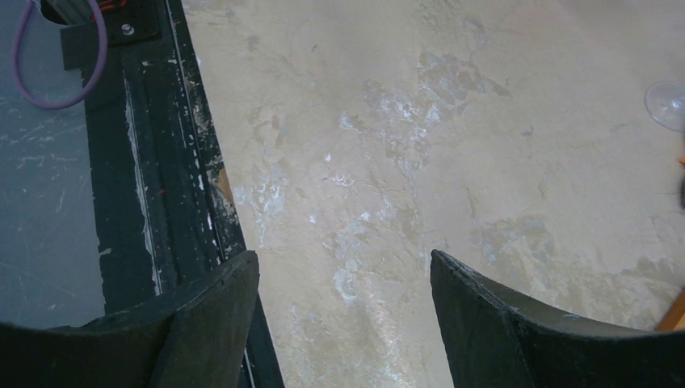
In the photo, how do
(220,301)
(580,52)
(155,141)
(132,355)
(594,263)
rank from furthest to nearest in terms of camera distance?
(580,52) → (155,141) → (594,263) → (220,301) → (132,355)

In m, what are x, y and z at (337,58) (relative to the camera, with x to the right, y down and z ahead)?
(-0.014, -0.170, 0.426)

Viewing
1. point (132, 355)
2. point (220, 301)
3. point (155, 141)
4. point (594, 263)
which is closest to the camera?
point (132, 355)

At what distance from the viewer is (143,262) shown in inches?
13.45

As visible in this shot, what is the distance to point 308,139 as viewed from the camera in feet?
1.277

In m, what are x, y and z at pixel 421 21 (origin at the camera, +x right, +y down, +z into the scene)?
(0.092, -0.227, 0.447)

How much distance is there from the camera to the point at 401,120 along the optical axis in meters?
0.399

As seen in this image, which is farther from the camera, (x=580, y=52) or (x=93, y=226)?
(x=580, y=52)

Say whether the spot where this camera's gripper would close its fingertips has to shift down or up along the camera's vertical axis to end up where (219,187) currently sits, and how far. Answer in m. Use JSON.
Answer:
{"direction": "up", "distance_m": 0.038}

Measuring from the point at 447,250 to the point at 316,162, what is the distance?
16.4 cm

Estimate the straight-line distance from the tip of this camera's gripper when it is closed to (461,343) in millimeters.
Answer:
57

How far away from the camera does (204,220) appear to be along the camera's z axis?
36.0 cm

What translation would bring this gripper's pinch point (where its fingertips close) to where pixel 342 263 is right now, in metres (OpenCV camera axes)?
(-0.005, 0.037, 0.198)

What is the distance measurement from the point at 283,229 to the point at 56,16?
1.348 ft

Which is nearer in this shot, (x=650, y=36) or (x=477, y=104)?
(x=477, y=104)

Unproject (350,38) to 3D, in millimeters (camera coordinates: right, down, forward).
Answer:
(1, -200, 436)

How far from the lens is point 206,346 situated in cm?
9.2

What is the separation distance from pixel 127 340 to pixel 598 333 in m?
0.082

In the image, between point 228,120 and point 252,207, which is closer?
point 252,207

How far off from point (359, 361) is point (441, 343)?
7.7cm

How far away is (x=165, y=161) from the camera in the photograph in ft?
1.245

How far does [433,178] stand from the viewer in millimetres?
376

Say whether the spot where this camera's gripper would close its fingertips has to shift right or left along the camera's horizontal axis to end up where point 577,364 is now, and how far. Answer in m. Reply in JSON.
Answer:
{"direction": "right", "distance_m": 0.038}

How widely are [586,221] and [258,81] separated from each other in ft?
1.293

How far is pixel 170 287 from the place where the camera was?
335 mm

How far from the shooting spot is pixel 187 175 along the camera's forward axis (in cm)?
37.6

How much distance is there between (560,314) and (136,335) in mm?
89
